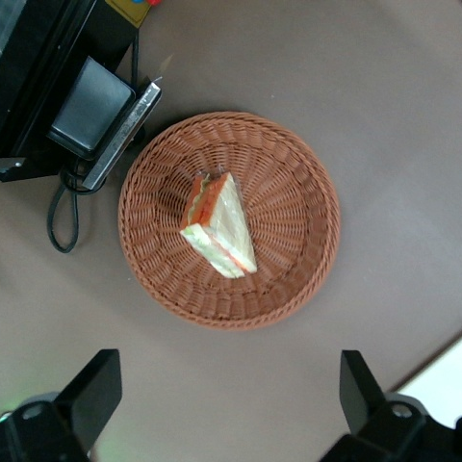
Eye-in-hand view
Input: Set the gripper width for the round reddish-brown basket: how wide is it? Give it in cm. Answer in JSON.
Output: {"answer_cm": 29.0}
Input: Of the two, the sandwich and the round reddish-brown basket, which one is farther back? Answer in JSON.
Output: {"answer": "round reddish-brown basket"}
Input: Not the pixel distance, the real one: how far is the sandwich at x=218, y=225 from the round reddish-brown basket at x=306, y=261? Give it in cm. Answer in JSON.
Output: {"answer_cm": 15.6}
